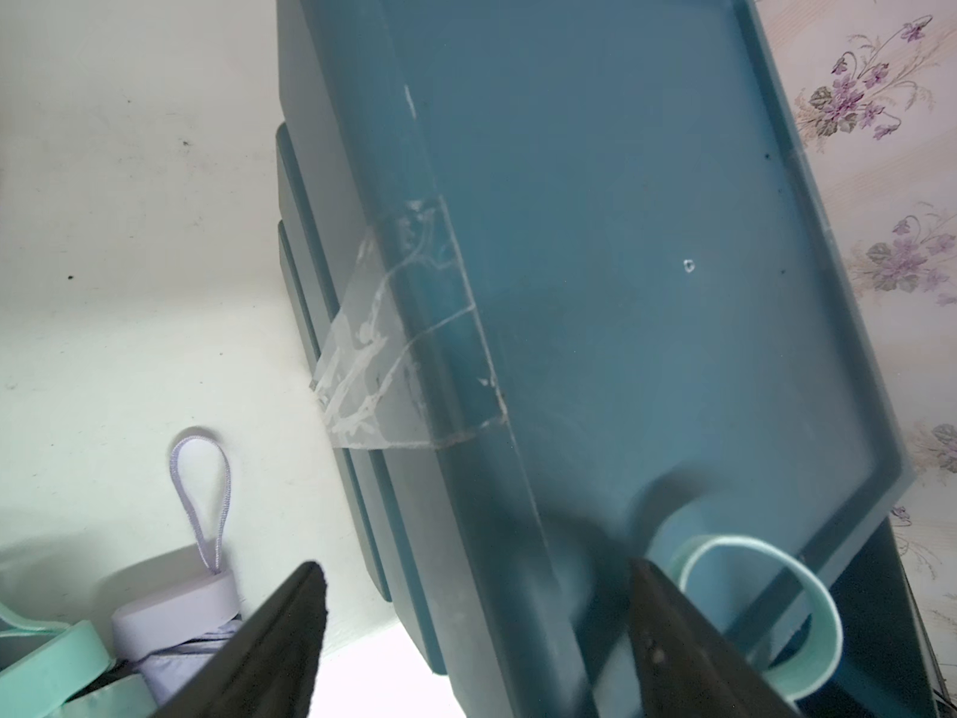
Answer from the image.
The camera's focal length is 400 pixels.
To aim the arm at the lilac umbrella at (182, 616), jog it 16cm left and 12cm down.
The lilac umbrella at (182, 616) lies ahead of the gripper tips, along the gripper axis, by 7cm.
